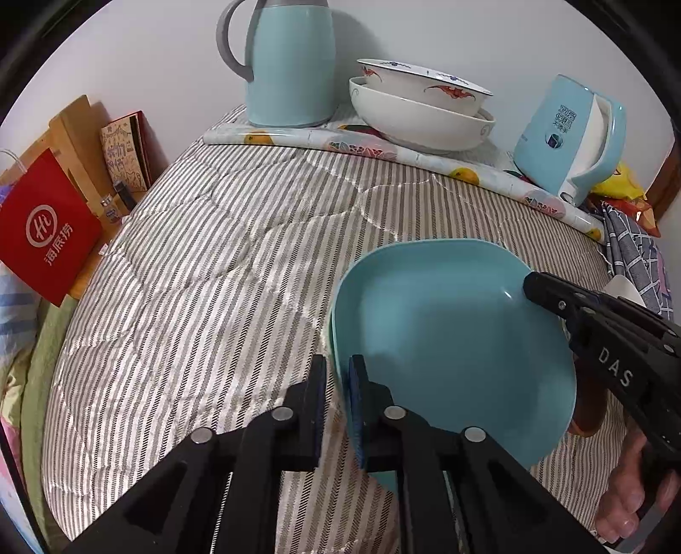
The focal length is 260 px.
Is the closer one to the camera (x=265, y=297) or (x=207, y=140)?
(x=265, y=297)

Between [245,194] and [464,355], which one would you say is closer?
[464,355]

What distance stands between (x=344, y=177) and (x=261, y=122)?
0.16 meters

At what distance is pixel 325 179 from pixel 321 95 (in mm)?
150

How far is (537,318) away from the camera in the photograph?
133 millimetres

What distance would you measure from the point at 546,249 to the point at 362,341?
10.08 inches

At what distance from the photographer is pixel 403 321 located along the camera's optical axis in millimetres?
148

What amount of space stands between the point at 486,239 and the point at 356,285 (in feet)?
0.53

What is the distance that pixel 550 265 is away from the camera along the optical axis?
215 millimetres

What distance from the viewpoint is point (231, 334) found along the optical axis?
16.4cm

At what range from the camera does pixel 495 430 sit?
118 mm

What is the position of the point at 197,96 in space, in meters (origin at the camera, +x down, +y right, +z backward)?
(-0.404, -0.282, -0.359)

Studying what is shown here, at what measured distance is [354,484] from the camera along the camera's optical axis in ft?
0.40

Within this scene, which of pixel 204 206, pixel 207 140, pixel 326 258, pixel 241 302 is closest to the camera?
pixel 241 302

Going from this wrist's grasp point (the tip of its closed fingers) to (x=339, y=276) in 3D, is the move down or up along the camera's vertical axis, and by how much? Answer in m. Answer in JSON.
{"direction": "up", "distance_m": 0.049}

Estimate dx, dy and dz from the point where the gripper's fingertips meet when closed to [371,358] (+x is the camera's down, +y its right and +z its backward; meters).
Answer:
(-0.002, 0.019, -0.007)

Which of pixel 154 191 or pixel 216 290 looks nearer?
pixel 216 290

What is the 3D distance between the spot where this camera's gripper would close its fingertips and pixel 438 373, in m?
0.06

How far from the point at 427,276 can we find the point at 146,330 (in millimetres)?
205

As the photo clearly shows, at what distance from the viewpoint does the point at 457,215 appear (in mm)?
233

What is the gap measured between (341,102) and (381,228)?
1.003 feet

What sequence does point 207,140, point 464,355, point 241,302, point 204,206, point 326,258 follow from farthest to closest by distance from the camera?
point 207,140
point 204,206
point 326,258
point 241,302
point 464,355

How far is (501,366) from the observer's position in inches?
5.35

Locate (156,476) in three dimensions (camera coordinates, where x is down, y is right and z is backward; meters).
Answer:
(0.048, -0.048, -0.045)

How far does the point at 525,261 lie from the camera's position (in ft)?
0.70

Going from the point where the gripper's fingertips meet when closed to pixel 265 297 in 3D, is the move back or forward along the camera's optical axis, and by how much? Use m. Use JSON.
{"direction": "forward", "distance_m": 0.049}

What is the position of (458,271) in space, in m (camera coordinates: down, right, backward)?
(-0.016, 0.079, -0.157)
